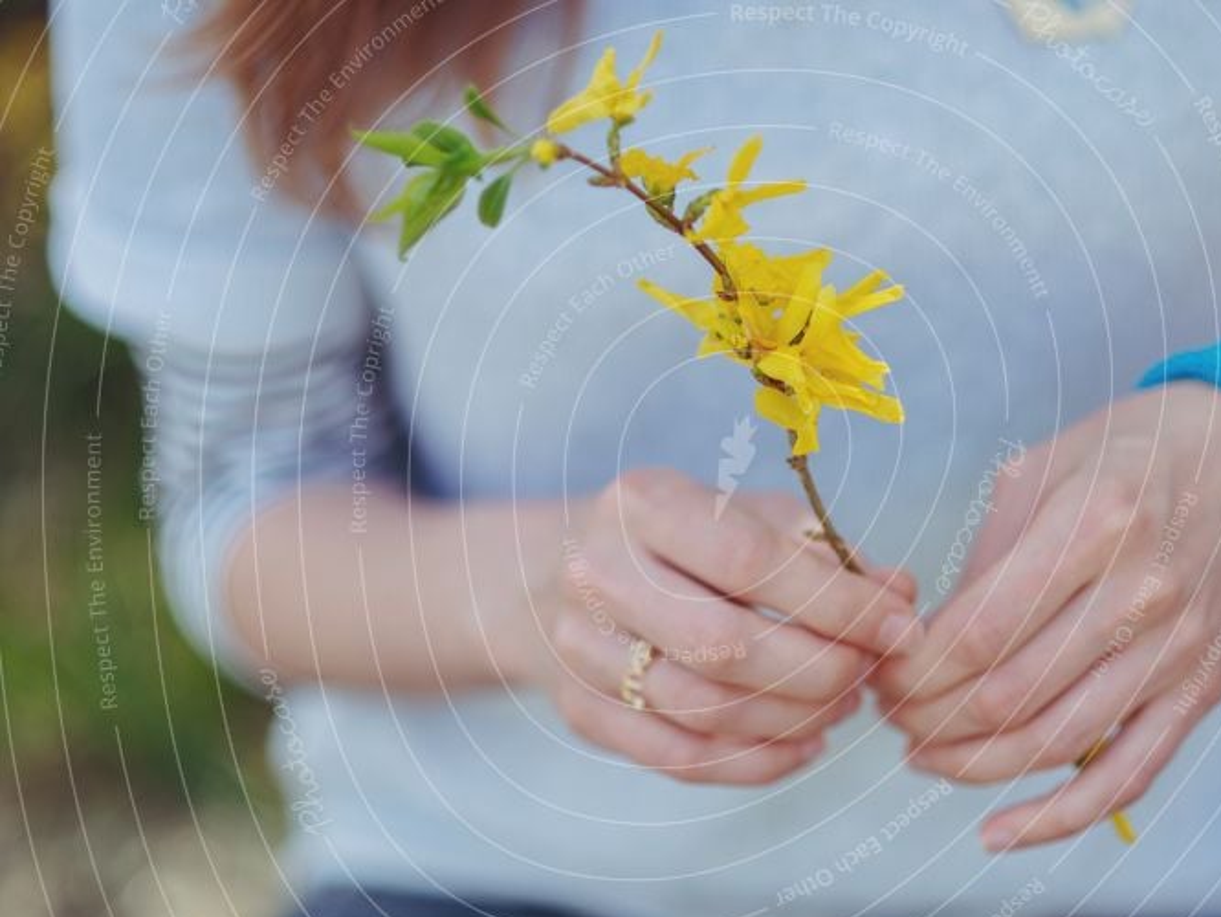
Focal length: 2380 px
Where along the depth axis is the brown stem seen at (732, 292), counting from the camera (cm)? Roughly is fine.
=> 55 centimetres.
